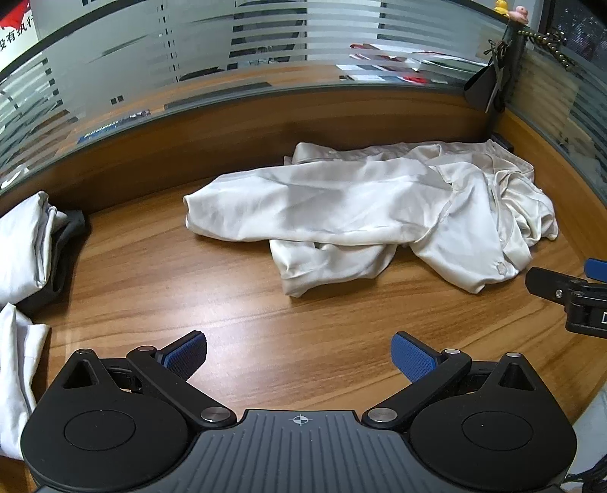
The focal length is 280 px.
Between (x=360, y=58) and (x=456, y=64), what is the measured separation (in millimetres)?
214

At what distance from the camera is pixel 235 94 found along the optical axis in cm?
38.6

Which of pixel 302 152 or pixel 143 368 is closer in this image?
pixel 143 368

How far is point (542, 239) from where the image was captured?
1.246ft

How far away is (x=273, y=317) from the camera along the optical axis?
31.4 centimetres

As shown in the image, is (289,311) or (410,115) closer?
(289,311)

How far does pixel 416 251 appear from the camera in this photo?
0.330 meters

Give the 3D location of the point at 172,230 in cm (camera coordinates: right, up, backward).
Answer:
(-19.2, 5.1, -39.5)

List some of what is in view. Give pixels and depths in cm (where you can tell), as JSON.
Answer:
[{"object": "frosted glass partition", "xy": [189, 57]}, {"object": "wooden desk", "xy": [227, 303], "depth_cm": 32.4}]

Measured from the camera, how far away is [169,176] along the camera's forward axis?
1.523ft

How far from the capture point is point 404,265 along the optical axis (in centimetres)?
35.3

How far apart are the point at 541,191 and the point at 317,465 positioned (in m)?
0.602

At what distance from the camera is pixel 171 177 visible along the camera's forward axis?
46.7 cm

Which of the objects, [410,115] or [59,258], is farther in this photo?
[410,115]

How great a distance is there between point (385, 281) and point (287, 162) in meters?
0.260

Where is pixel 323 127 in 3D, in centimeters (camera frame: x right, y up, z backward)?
(3.9, 24.4, -46.7)

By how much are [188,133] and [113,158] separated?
0.145 m

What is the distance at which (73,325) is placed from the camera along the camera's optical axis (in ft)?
0.984
